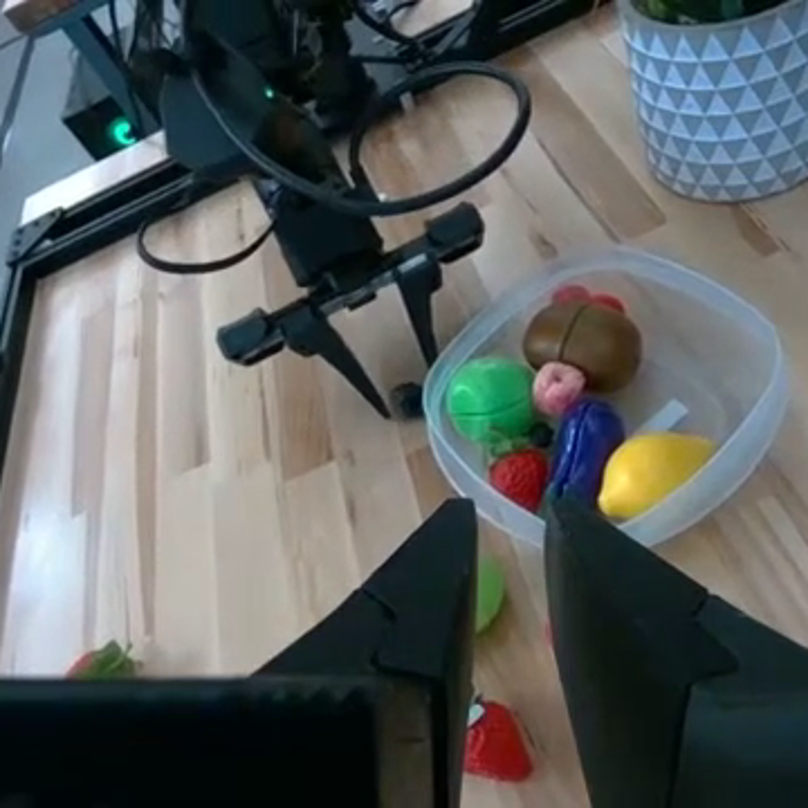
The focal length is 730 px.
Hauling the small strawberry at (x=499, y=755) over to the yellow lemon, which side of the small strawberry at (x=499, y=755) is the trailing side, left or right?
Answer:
Left.
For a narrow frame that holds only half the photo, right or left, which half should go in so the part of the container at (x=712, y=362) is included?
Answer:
Right.
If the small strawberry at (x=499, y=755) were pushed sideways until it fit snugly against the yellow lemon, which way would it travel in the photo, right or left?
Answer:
Right.
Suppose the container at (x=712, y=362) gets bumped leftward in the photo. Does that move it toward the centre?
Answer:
Yes.
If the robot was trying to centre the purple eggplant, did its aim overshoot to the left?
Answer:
Yes.
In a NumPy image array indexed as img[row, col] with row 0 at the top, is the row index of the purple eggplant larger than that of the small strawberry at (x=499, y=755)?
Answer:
No.
